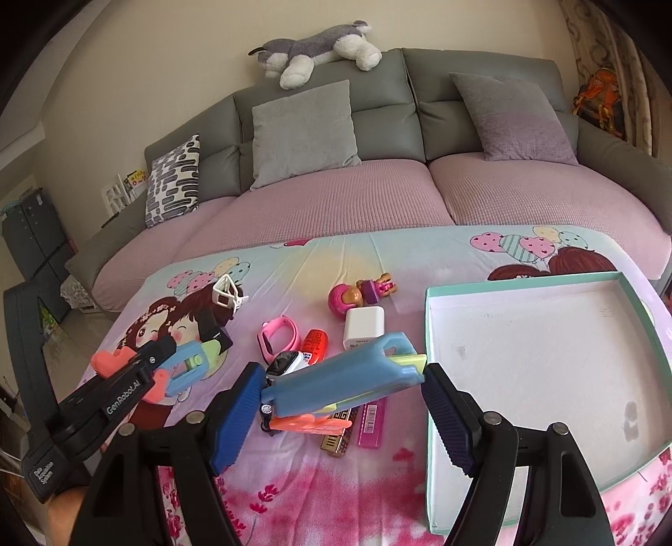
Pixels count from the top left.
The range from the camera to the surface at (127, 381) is 10.5 centimeters.
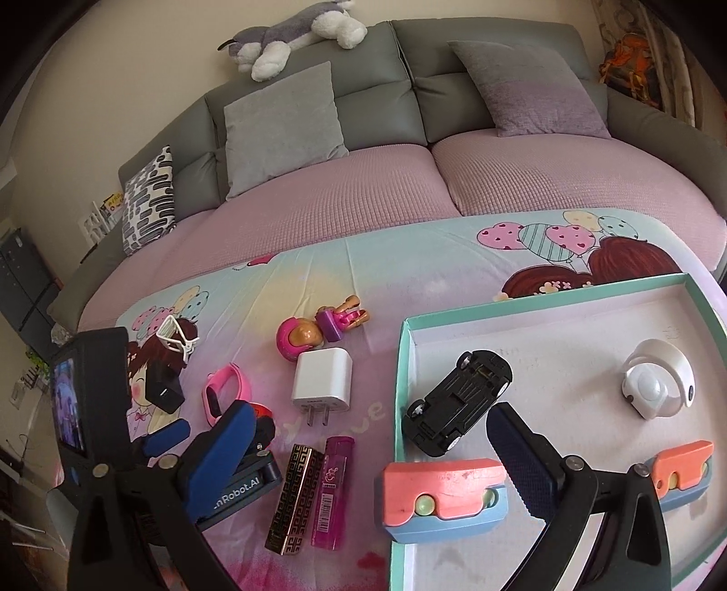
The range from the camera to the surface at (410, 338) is 20.3 centimeters.
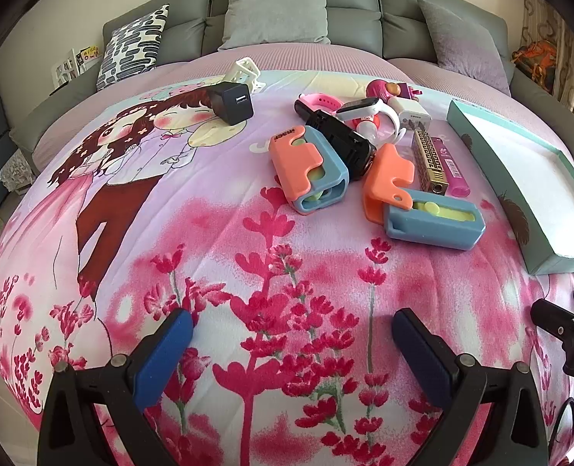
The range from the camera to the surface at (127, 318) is 10.3 centimeters.
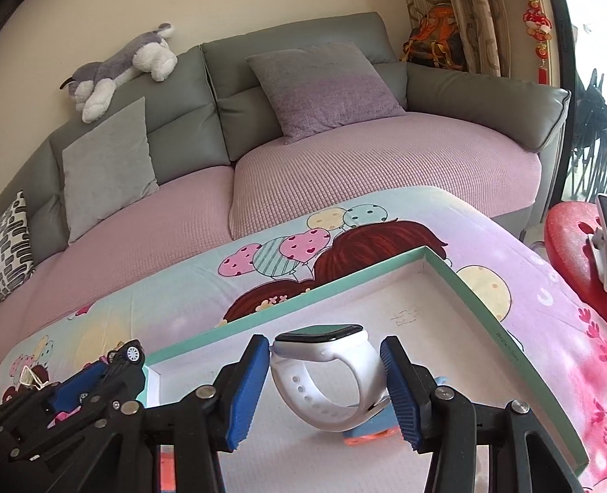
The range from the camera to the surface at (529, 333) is 15.2 centimeters.
